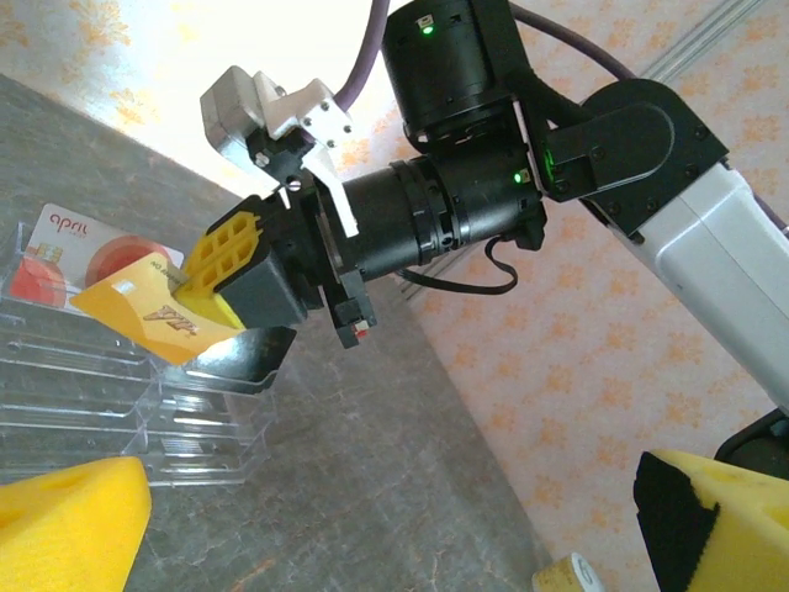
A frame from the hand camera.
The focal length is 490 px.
Sideways distance, fingertips to the orange-yellow plastic credit card @ (x=132, y=301)?
left: 139 millimeters

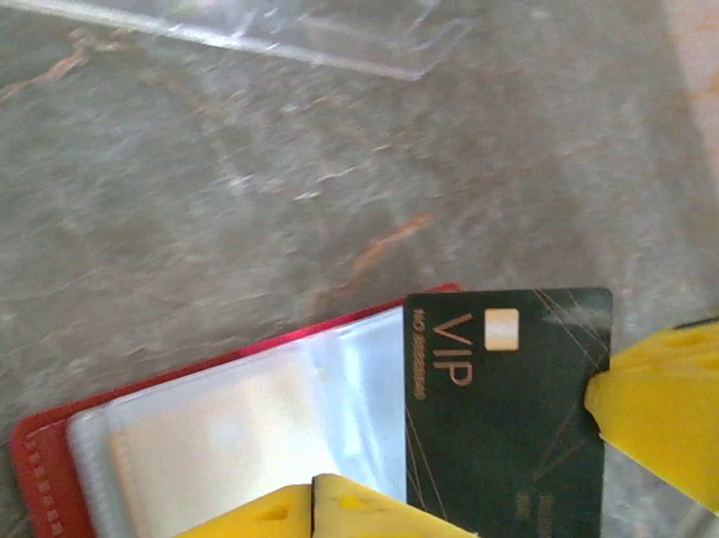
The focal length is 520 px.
Sideways distance, fingertips to the black card?
right: 49 millimeters

